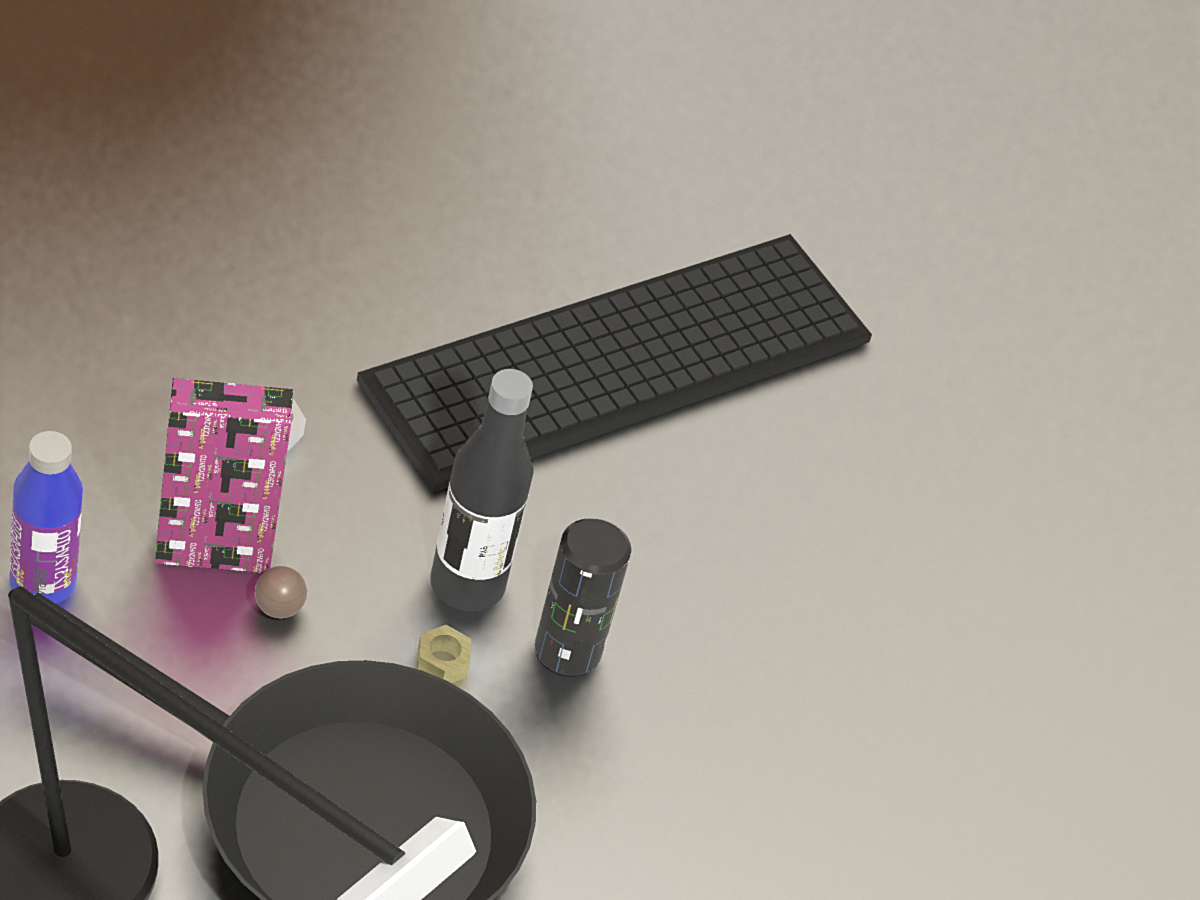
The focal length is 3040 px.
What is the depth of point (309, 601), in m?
2.334
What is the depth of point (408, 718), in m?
2.262
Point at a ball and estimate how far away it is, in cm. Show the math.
Pixel: (281, 592)
Edge pixels: (255, 592), (306, 592)
Apparent span = 306 - 255 = 51 px
Actual span: about 3.8 cm
Depth = focal length * actual span / apparent span = 3040 * 3.8 / 51 = 226.5 cm
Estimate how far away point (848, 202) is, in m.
2.734
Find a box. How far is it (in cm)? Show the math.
Pixel: (223, 474)
Edge pixels: (164, 470), (282, 482)
Apparent span = sqrt((282 - 164)^2 + (482 - 470)^2) = 119 px
Actual span: about 8.7 cm
Depth = focal length * actual span / apparent span = 3040 * 8.7 / 119 = 222.3 cm
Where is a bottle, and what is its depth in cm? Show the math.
Pixel: (486, 501)
Edge pixels: (450, 481), (527, 498)
Apparent span = sqrt((527 - 450)^2 + (498 - 481)^2) = 79 px
Actual span: about 5.9 cm
Depth = focal length * actual span / apparent span = 3040 * 5.9 / 79 = 227.0 cm
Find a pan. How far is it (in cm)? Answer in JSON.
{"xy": [364, 763], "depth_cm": 223.9}
